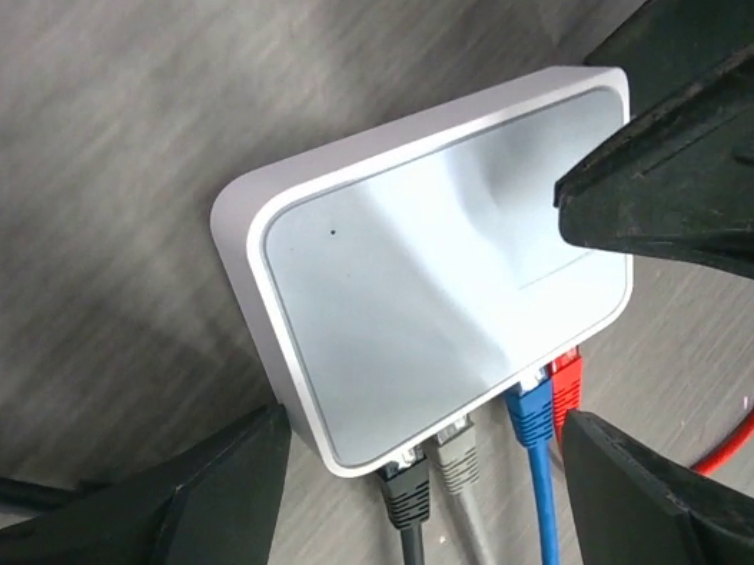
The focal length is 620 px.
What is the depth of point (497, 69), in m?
0.15
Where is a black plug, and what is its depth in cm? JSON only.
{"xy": [407, 497], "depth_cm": 16.4}
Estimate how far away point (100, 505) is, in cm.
8.4
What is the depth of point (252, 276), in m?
0.11
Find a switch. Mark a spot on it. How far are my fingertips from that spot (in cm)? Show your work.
Where the fingertips would meet: at (420, 416), depth ≈ 14.9 cm
Switch: at (428, 289), depth ≈ 13.4 cm
Ahead = object depth - fingertip depth = 13.4 - 14.9 = -1.5 cm
Right of the fingertips ≈ 0.2 cm
Down from the fingertips ≈ -2.9 cm
Distance = sqrt(ahead^2 + right^2 + down^2) = sqrt((-1.5)^2 + 0.2^2 + (-2.9)^2) = 3.3 cm
